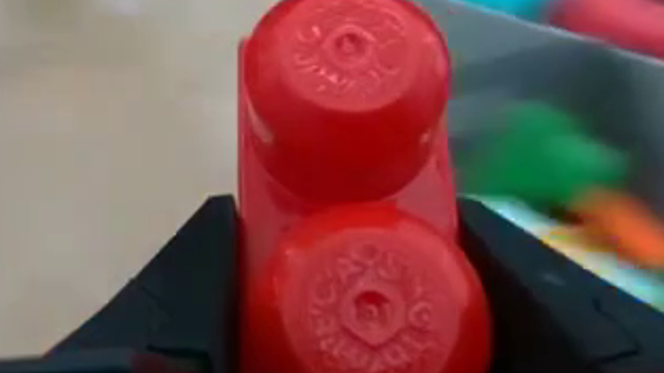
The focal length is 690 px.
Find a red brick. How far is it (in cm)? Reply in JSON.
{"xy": [346, 215], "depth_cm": 7.8}
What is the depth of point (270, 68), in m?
0.085
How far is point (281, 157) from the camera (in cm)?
8.8
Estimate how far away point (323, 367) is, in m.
0.071
